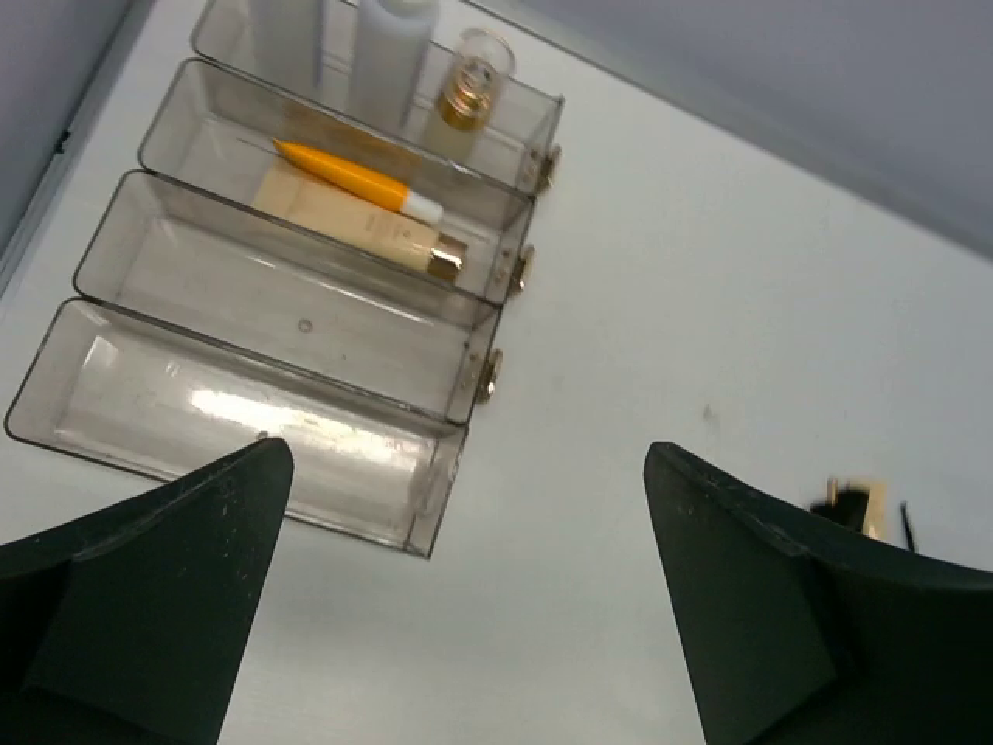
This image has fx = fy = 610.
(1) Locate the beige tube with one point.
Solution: (x=356, y=225)
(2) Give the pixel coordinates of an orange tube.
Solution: (x=351, y=171)
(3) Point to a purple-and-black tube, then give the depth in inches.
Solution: I don't see a purple-and-black tube.
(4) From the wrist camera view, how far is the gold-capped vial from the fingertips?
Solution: Distance is 11.1 inches.
